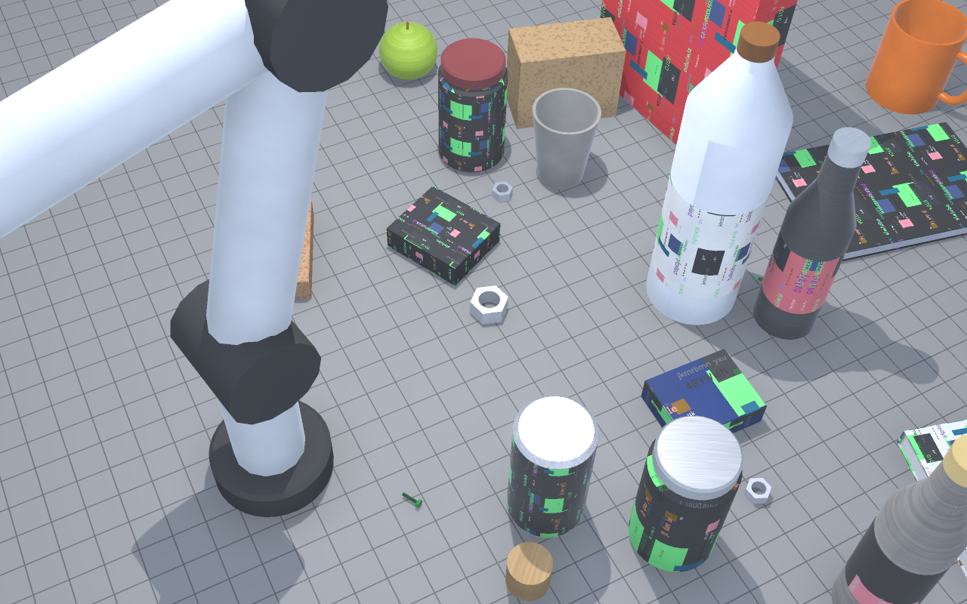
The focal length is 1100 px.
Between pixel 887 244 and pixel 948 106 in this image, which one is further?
pixel 948 106

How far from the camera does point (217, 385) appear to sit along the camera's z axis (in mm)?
780

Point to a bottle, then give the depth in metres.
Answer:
(720, 181), 0.909 metres

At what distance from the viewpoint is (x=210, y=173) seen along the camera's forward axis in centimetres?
117.0

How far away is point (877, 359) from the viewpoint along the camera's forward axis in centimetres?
103.9

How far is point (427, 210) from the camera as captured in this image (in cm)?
110.6

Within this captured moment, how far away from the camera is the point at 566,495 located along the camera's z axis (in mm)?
859

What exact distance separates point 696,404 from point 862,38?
0.61m

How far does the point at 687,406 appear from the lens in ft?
3.18

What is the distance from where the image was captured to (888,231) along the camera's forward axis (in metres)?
1.12

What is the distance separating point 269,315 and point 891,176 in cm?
72.6

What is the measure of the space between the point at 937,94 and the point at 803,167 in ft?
0.66

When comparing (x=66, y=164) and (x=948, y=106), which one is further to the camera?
(x=948, y=106)

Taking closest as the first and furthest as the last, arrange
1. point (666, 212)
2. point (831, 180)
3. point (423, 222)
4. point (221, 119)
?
point (831, 180) < point (666, 212) < point (423, 222) < point (221, 119)

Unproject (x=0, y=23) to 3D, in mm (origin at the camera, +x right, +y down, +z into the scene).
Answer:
(-577, -332, 1316)

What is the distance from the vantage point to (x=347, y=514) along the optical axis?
0.93m

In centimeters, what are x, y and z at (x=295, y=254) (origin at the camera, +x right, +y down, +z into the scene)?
(-12.6, -3.2, 73.9)

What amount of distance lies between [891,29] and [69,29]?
945mm

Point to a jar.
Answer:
(472, 105)
